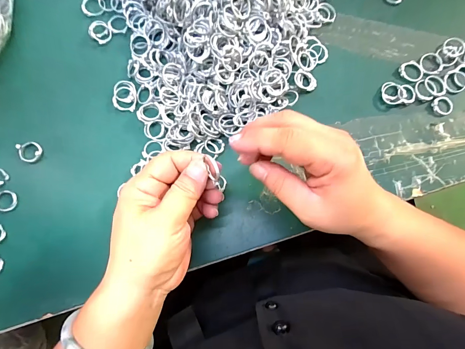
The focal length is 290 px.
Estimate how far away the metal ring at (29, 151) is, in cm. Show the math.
Edges: (16, 151), (43, 151)
Physical size ≈ 2.7 cm
Apparent size = 43 - 16 = 27 px
Depth = focal length × physical size / apparent size = 290 × 2.7 / 27 = 29.0 cm
